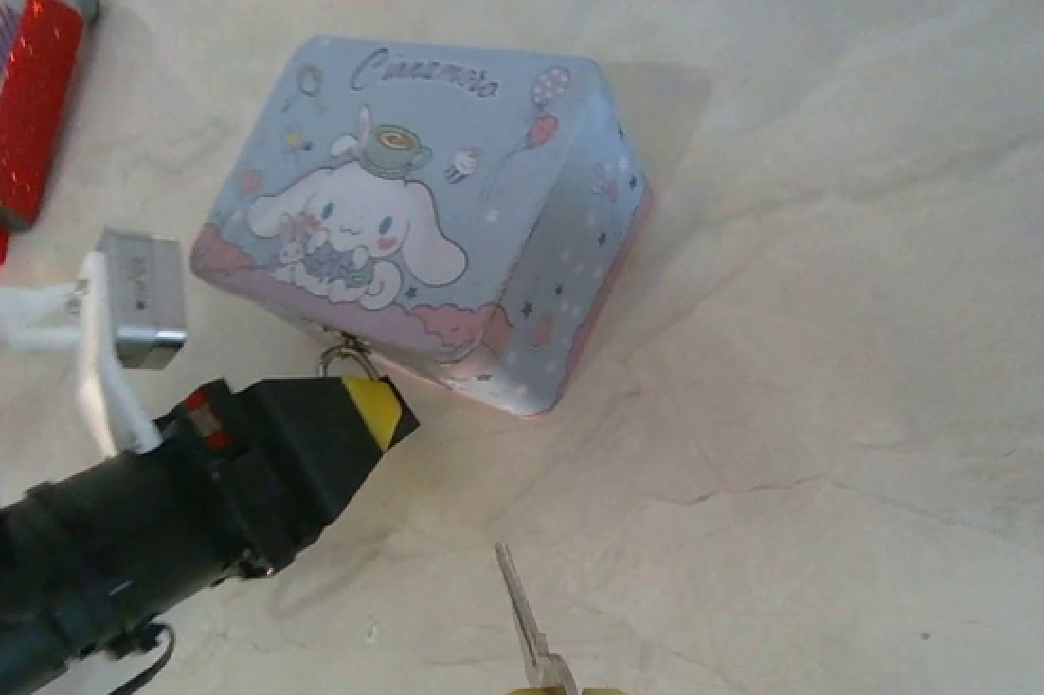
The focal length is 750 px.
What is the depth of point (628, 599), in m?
0.29
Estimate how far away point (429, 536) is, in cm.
33.6
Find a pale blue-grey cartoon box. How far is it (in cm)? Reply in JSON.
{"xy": [429, 203], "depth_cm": 27.7}
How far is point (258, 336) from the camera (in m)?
0.42
